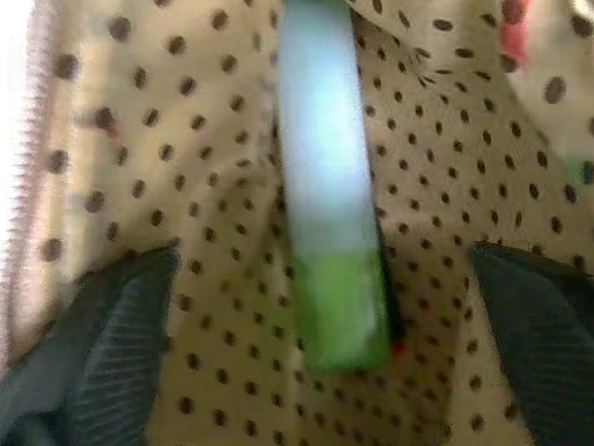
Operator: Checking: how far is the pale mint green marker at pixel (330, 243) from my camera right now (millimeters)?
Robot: 133 millimeters.
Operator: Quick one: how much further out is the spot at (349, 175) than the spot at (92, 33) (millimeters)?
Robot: 69 millimeters.
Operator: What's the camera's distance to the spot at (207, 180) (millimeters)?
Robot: 117 millimeters.
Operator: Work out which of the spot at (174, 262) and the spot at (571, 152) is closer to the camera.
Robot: The spot at (571, 152).
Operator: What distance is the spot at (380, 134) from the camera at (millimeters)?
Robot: 151 millimeters.
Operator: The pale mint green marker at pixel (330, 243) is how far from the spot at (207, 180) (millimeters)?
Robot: 40 millimeters.
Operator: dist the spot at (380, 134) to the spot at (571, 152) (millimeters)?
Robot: 84 millimeters.
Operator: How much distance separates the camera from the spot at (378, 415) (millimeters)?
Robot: 141 millimeters.
